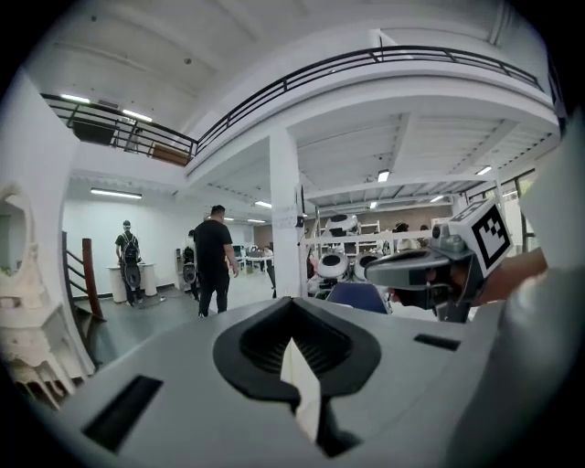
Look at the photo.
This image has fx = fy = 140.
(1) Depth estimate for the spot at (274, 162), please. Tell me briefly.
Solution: Roughly 4.4 ft.
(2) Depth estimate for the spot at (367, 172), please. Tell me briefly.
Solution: Roughly 9.4 ft.
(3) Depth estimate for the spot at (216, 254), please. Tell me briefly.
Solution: Roughly 5.3 ft.
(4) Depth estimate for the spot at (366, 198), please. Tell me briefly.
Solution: Roughly 5.0 ft.
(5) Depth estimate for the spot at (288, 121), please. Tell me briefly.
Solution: Roughly 4.2 ft.
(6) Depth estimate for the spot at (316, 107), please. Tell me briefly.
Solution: Roughly 3.7 ft.
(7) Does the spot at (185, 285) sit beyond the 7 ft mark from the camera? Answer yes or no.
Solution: Yes.
